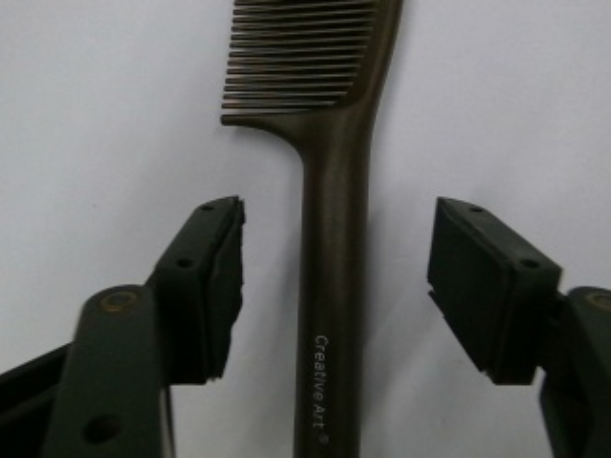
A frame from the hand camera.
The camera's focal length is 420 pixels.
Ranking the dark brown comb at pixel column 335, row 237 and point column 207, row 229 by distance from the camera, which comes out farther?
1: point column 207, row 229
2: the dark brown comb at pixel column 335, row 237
2
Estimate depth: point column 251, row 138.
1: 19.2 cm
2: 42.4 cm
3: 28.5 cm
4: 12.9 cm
4
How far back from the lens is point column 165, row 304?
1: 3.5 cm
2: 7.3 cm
2
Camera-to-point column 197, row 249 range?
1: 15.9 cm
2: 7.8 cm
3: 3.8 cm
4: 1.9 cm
2
